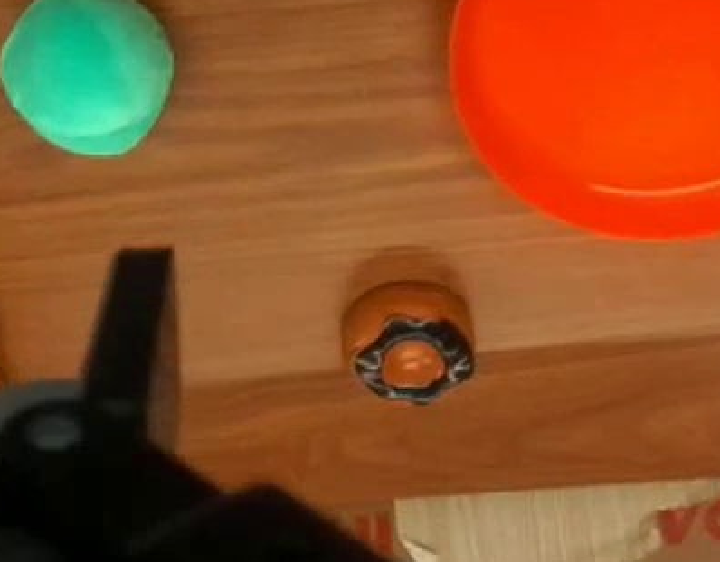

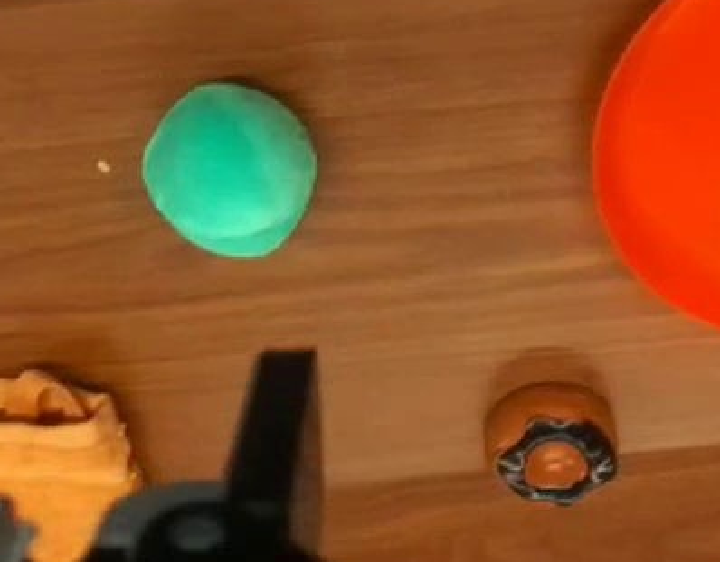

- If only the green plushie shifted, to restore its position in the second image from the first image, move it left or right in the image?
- right
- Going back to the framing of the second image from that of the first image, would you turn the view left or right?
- left
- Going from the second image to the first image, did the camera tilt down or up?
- down
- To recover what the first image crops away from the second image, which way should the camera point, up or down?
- up
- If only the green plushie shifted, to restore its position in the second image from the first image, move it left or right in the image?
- right
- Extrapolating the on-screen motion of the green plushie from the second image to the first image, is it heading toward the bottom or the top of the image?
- the top
